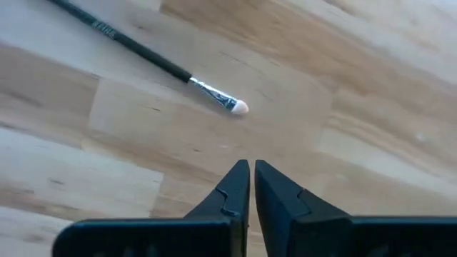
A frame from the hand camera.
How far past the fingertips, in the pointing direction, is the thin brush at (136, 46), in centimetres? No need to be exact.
4 centimetres ahead.

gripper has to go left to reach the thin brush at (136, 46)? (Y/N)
Y

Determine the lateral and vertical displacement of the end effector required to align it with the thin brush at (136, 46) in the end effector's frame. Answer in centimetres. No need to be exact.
Shift 6 centimetres left and 5 centimetres up.

